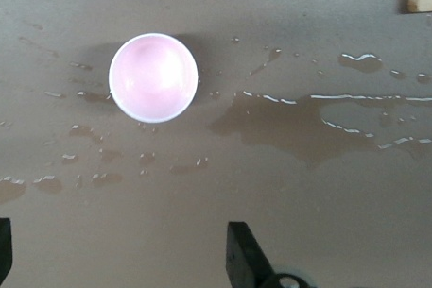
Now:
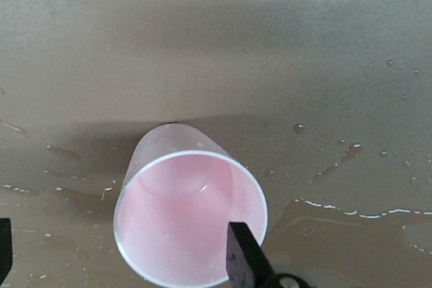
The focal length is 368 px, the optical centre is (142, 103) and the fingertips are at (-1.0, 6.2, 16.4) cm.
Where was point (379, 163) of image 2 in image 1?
[294, 62]
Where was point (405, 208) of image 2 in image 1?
[315, 94]
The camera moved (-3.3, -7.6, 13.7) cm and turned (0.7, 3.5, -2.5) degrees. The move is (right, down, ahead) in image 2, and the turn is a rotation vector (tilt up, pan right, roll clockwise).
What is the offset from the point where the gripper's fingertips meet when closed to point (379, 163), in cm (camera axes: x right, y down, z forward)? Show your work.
Same point in image 1: (294, 62)
Lens distortion: small
Corrected for the turn = (294, 62) rotated by (-0.7, -3.5, 2.5) degrees = (270, 73)
Parallax in x = 270 - 379 = -109 px
Pixels from centre = 270 - 142 = 128 px
Depth = (focal length · move right - pixels from centre · move ahead) / parallax = (368 · (-3.3) - 128 · 13.7) / (-109) = (-1214.4 - 1753.6) / (-109) = -2968 / (-109) = 27.2 cm
Right of the camera ≈ 17.7 cm
Down from the camera ≈ 4.5 cm
Offset = (right, down, depth) - fingertips = (17.7, 4.5, 27.2) - (-1.0, 6.2, 16.4) = (18.7, -1.7, 10.8) cm
Would closing now pinch that exact spot? no
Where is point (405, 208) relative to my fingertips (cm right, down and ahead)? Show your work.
Same point in image 1: (315, 94)
Lens distortion: small
Corrected for the turn = (315, 94) rotated by (-0.7, -3.5, 2.5) degrees = (288, 106)
Parallax in x = 288 - 405 = -117 px
Pixels from centre = 288 - 142 = 146 px
Depth = (focal length · move right - pixels from centre · move ahead) / parallax = (368 · (-3.3) - 146 · 13.7) / (-117) = (-1214.4 - 2000.2) / (-117) = -3214.6 / (-117) = 27.5 cm
Right of the camera ≈ 19.9 cm
Down from the camera ≈ 7.9 cm
Offset = (right, down, depth) - fingertips = (19.9, 7.9, 27.5) - (-1.0, 6.2, 16.4) = (20.9, 1.7, 11.1) cm
Would closing now pinch that exact spot? no
